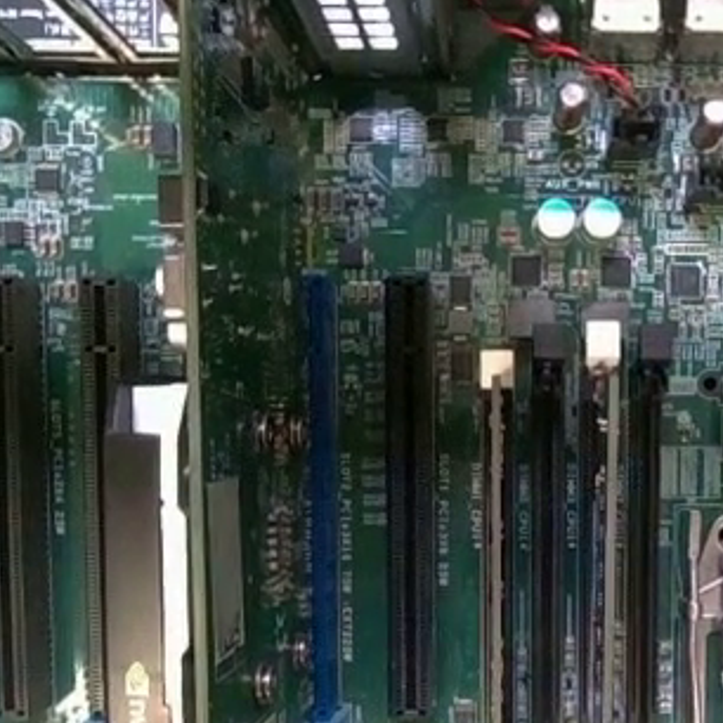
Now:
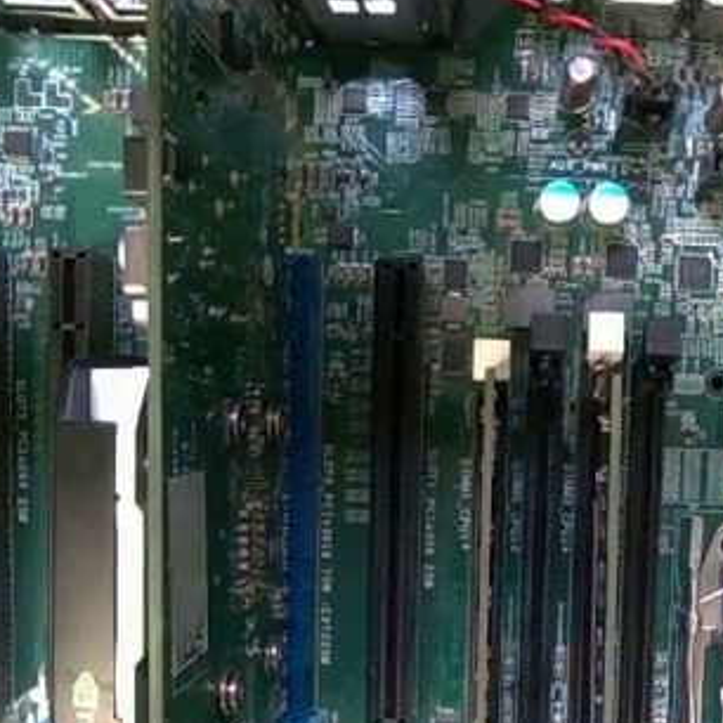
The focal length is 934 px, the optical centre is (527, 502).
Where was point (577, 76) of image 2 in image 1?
[569, 101]
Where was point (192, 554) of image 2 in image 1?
[229, 553]
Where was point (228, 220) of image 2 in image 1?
[252, 247]
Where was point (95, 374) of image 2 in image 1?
[136, 391]
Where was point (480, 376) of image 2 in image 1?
[487, 384]
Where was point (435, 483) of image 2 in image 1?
[447, 486]
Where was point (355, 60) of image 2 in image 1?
[360, 91]
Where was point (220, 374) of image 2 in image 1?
[249, 388]
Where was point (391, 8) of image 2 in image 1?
[393, 44]
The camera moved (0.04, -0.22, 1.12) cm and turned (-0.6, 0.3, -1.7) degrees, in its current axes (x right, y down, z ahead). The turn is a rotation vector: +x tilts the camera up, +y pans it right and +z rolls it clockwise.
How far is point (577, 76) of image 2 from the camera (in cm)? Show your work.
Same point in image 1: (569, 101)
Lens distortion: small
Corrected for the turn = (569, 101) rotated by (0.6, -0.3, 1.7) degrees = (576, 91)
Disparity in y = 91 - 76 = 15 px
Pixels from centre = 91 - 502 = -411 px
Depth = (focal length · move down - pixels from centre · move ahead) / disparity = (934 · (-0.22) - (-411) · 1.12) / 15 = (-205.48 - (-460.32)) / 15 = 254.84 / 15 = 17.0 cm
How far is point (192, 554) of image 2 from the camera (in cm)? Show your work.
Same point in image 1: (229, 553)
Lens distortion: small
Corrected for the turn = (229, 553) rotated by (0.6, -0.3, 1.7) degrees = (223, 534)
Disparity in x = 223 - 192 = 31 px
Pixels from centre = 223 - 527 = -304 px
Depth = (focal length · move right - pixels from centre · move ahead) / disparity = (934 · 0.04 - (-304) · 1.12) / 31 = (37.36 - (-340.48)) / 31 = 377.84 / 31 = 12.2 cm
